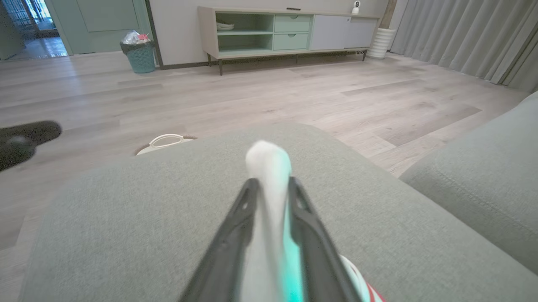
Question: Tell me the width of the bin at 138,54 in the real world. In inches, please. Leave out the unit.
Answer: 8.3

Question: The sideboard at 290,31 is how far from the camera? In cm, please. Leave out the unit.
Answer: 195.2

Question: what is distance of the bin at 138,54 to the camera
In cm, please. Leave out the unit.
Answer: 170.0

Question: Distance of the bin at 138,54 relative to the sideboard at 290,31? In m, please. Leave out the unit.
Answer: 1.362

